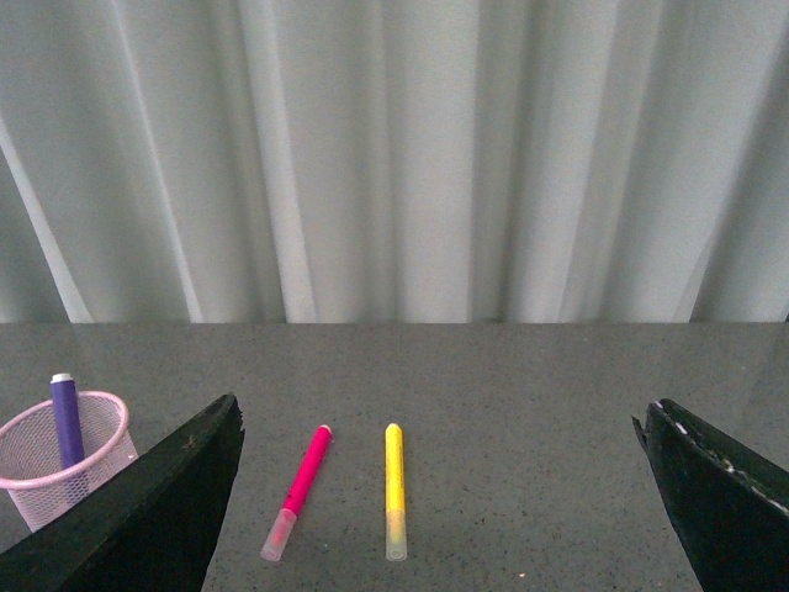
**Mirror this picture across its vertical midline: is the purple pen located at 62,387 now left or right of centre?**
right

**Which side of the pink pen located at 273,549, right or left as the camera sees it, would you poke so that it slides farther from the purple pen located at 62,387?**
left

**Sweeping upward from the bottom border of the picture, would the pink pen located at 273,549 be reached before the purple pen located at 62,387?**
yes

